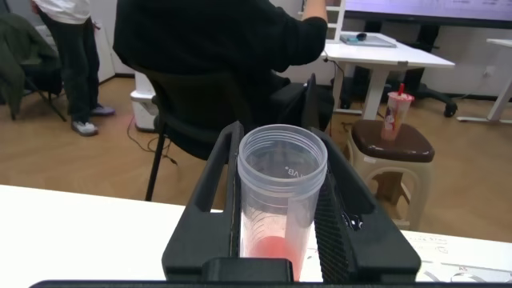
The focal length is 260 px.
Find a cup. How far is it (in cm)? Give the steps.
Position in the image: (401, 99)
Edges: (393, 140), (401, 93)
Apparent size = sqrt((401 - 393)^2 + (140 - 93)^2) = 48 px
True size ≈ 18.3 cm
Depth = focal length * true size / apparent size = 260 * 18.3 / 48 = 99.1 cm
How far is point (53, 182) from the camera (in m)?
1.454
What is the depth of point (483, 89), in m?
2.833
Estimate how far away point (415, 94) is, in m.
2.586
